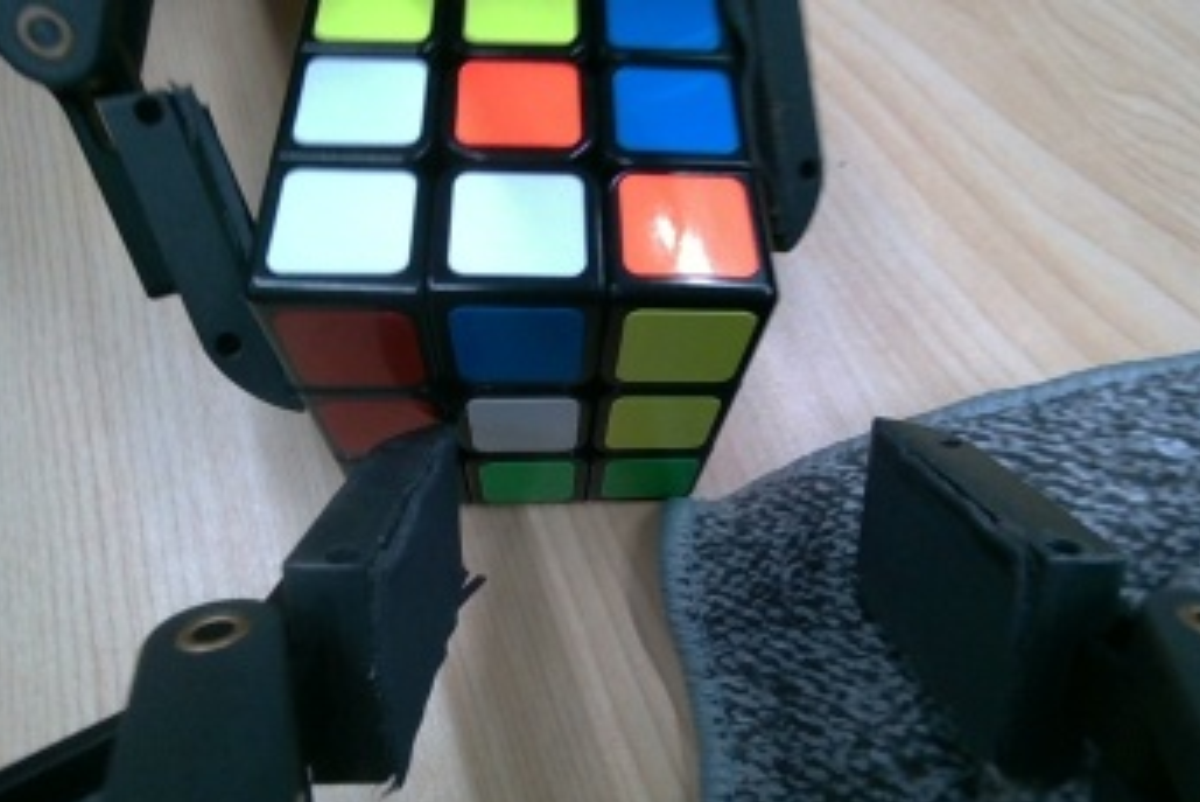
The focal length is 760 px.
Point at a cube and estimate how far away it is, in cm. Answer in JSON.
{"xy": [512, 264], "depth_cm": 7.4}
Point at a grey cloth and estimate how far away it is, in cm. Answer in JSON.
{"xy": [1191, 488], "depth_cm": 9.4}
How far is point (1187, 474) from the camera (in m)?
0.09
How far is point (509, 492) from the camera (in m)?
0.12
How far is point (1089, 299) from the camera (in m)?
0.16
